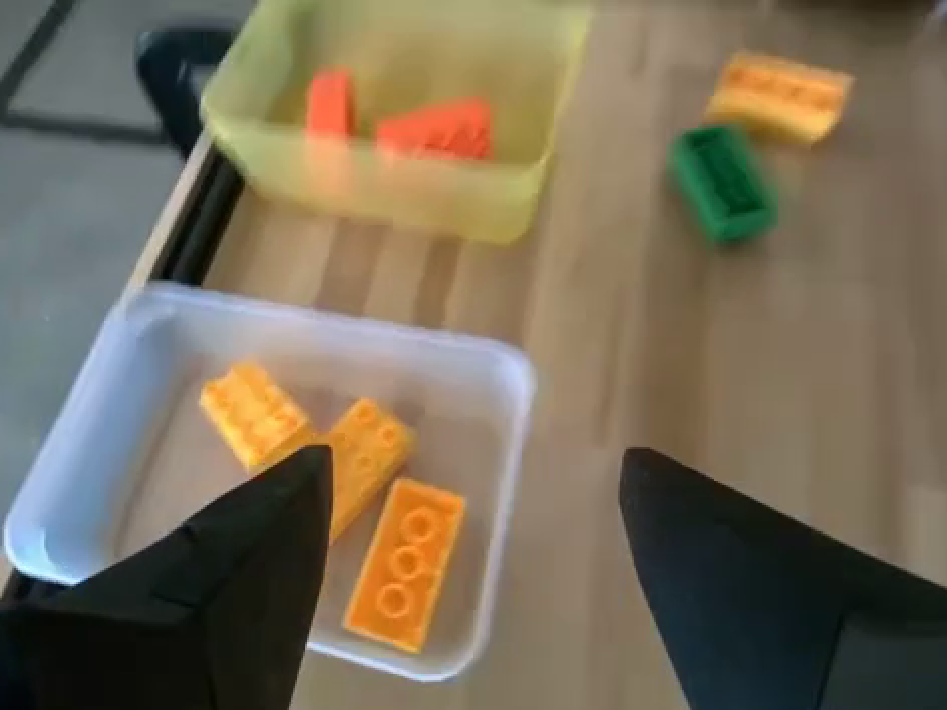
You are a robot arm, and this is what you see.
A mislabeled point sits on the green block at (727, 189) although it was supposed to mark the yellow studded plastic brick at (406, 564). Is the mistake an offset to the left or right?
Options: left | right
right
If you sort the yellow studded plastic brick at (406, 564) and the green block at (727, 189) by x ascending, which is at index 0, the green block at (727, 189) or the yellow studded plastic brick at (406, 564)?
Options: the green block | the yellow studded plastic brick
the yellow studded plastic brick
Suppose the gripper picks items starting from the bottom of the frame and working up. Which of the yellow studded plastic brick at (406, 564) or the green block at (727, 189) does it pick first?
Options: the yellow studded plastic brick | the green block
the yellow studded plastic brick
